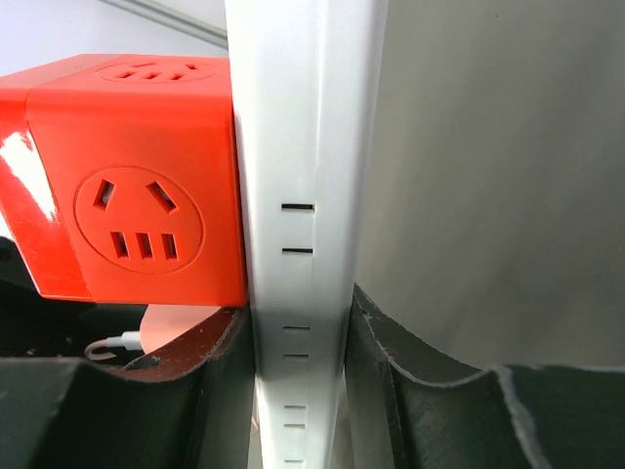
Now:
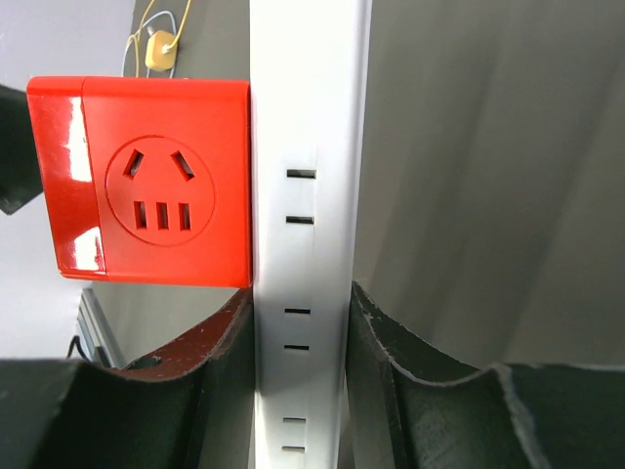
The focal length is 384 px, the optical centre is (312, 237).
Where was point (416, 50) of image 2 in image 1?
[420, 98]
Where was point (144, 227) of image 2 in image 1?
moved
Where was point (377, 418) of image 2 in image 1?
on the gripper
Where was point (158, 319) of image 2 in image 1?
hidden
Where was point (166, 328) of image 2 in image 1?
hidden
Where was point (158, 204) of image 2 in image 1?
moved
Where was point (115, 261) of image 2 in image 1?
moved
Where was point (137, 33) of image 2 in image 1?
hidden
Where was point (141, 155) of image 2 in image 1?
moved
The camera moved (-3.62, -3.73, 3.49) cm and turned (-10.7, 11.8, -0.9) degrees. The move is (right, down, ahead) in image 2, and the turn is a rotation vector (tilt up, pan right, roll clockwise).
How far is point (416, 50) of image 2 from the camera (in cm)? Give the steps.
In image 1: (420, 98)
Lens distortion: small
With the camera's turn undone = (420, 98) rotated by (10.7, -11.8, 0.9) degrees = (347, 18)
Disparity in x = 347 - 416 = -69 px
Pixels from centre = 347 - 312 = 35 px
Depth = (focal length * move right - pixels from centre * move ahead) / disparity = (384 * (-3.62) - 35 * 3.49) / (-69) = (-1390.08 - 122.15) / (-69) = -1512.23 / (-69) = 21.9 cm
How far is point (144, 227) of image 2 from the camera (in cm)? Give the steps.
In image 1: it moved, so can't triangulate
Depth by eye: about 10.9 cm
